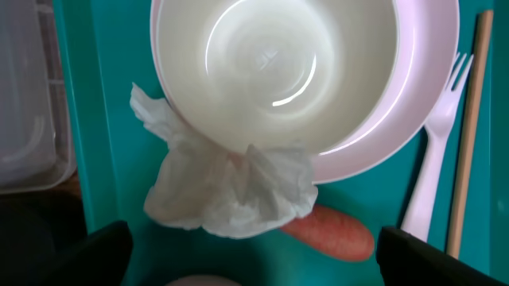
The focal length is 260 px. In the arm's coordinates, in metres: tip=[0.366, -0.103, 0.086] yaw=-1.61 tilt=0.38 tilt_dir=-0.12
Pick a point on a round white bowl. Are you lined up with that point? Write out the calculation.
Round white bowl: pixel (274, 66)
Spot straight below the gripper: (251, 223)
Error right in the picture: about 0.017 m
Error up in the picture: about 0.080 m
Picture right, in the arm's axes = (cos(yaw), sin(yaw)) = (cos(-1.61), sin(-1.61)) = (-0.039, -0.999)
Picture up, in the arm's axes = (-sin(yaw), cos(yaw)) = (0.999, -0.039)
Move = error right * picture right + error up * picture up = 0.017 * (-0.039, -0.999) + 0.080 * (0.999, -0.039) = (0.079, -0.020) m
Goal = tip + move = (0.366, -0.103) + (0.079, -0.020) = (0.445, -0.123) m
Length of the move = sqrt(0.079^2 + (-0.020)^2) = 0.081 m
Lined up (within 0.02 m)? 0.081 >= 0.02, so no
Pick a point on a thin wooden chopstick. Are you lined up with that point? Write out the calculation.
Thin wooden chopstick: pixel (485, 24)
Spot straight below the gripper: (251, 223)
Error right in the picture: about 0.158 m
Error up in the picture: about 0.109 m
Picture right, in the arm's axes = (cos(yaw), sin(yaw)) = (cos(-1.61), sin(-1.61)) = (-0.039, -0.999)
Picture up, in the arm's axes = (-sin(yaw), cos(yaw)) = (0.999, -0.039)
Move = error right * picture right + error up * picture up = 0.158 * (-0.039, -0.999) + 0.109 * (0.999, -0.039) = (0.103, -0.162) m
Goal = tip + move = (0.366, -0.103) + (0.103, -0.162) = (0.469, -0.265) m
Length of the move = sqrt(0.103^2 + (-0.162)^2) = 0.192 m
Lined up (within 0.02 m)? 0.192 >= 0.02, so no
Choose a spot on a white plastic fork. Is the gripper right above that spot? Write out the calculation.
White plastic fork: pixel (439, 123)
Spot straight below the gripper: (251, 223)
Error right in the picture: about 0.129 m
Error up in the picture: about 0.043 m
Picture right, in the arm's axes = (cos(yaw), sin(yaw)) = (cos(-1.61), sin(-1.61)) = (-0.039, -0.999)
Picture up, in the arm's axes = (-sin(yaw), cos(yaw)) = (0.999, -0.039)
Move = error right * picture right + error up * picture up = 0.129 * (-0.039, -0.999) + 0.043 * (0.999, -0.039) = (0.038, -0.131) m
Goal = tip + move = (0.366, -0.103) + (0.038, -0.131) = (0.404, -0.234) m
Length of the move = sqrt(0.038^2 + (-0.131)^2) = 0.136 m
Lined up (within 0.02 m)? 0.136 >= 0.02, so no
